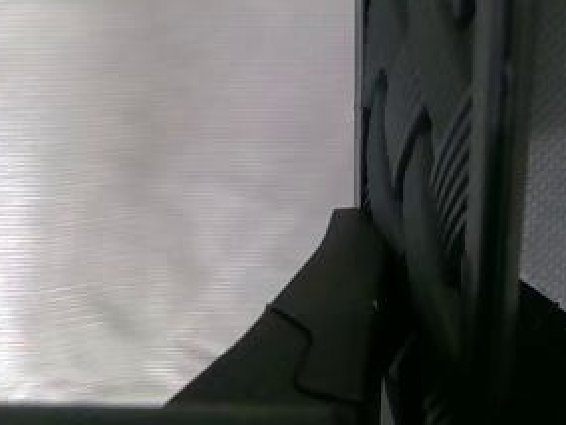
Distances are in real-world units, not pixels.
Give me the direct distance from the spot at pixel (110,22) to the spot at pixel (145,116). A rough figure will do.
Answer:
Roughly 19 mm in a straight line.
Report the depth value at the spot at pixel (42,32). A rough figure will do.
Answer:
143 mm, roughly.
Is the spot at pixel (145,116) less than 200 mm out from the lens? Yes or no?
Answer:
yes
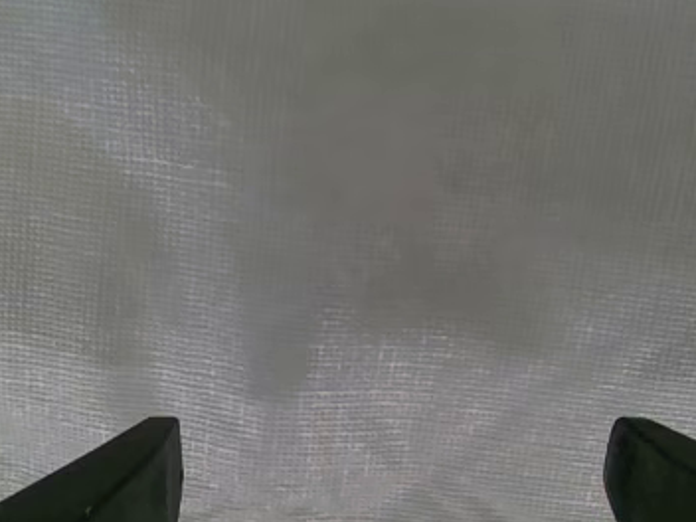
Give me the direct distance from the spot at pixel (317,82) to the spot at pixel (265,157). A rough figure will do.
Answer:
Roughly 13 mm in a straight line.
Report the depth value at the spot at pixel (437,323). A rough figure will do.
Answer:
120 mm, roughly.
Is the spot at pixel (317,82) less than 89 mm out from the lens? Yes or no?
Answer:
no
